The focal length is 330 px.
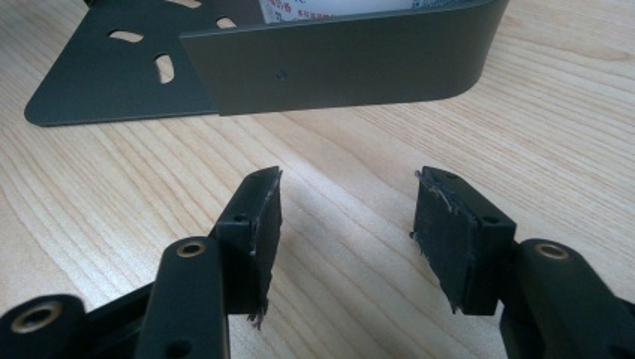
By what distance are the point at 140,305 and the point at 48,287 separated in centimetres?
8.0

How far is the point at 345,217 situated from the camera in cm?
11.6

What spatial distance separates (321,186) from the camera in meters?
0.123

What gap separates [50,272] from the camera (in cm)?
11.7

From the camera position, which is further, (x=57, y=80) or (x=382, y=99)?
(x=57, y=80)

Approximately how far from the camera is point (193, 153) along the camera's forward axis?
13.8 centimetres

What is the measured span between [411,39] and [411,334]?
9.5 centimetres

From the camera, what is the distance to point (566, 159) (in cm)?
11.8

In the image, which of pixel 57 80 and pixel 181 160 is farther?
pixel 57 80

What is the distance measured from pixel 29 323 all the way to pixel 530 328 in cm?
8.6

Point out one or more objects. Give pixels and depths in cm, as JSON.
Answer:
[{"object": "dark metal bracket", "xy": [336, 63], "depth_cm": 12.1}]

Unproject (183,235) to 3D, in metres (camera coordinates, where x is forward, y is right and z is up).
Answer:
(0.119, -0.049, -0.021)

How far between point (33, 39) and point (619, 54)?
1.020ft

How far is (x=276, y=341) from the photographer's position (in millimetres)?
97

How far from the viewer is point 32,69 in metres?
0.182

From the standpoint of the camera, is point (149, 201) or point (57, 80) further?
point (57, 80)

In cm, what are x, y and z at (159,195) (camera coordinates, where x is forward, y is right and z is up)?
(12.9, -6.2, -0.6)

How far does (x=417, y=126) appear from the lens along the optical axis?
133 mm
